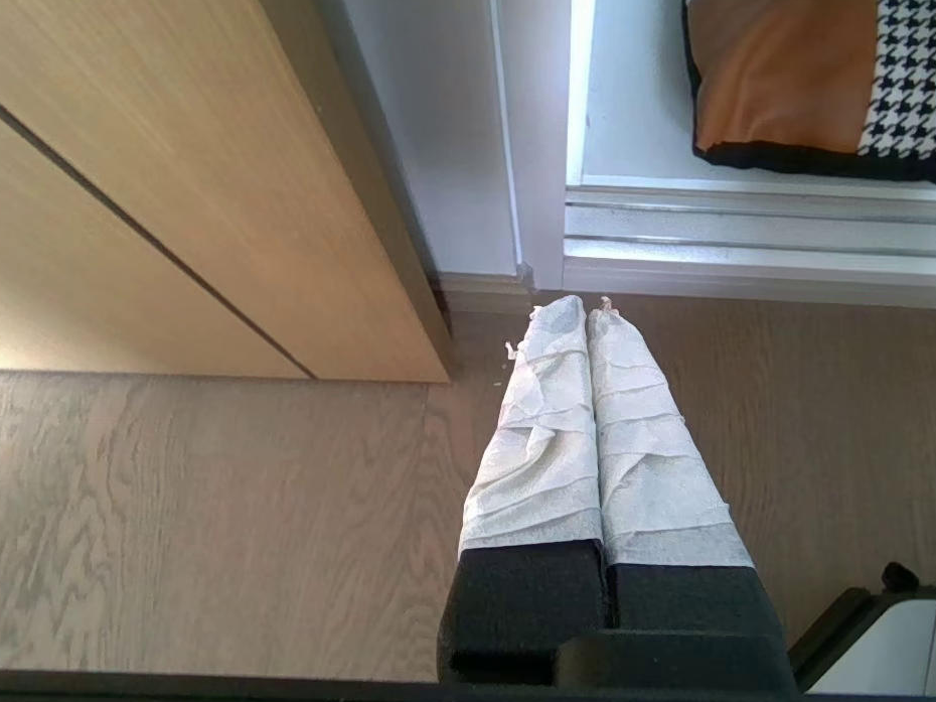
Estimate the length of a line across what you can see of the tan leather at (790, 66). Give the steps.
Actual size ≈ 17.1 cm
Endpoints: (696, 66), (874, 66)
Apparent size = 874 − 696 = 178 px
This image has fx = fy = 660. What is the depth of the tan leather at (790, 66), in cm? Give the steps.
Distance = focal length × actual size ÷ apparent size = 660 × 17.1 ÷ 178 = 63.4 cm
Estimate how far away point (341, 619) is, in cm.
67.1
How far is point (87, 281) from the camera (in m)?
0.504
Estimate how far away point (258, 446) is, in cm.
73.4
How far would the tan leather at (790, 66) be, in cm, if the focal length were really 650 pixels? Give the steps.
Distance = focal length × actual size ÷ apparent size = 650 × 17.1 ÷ 178 = 62.4 cm
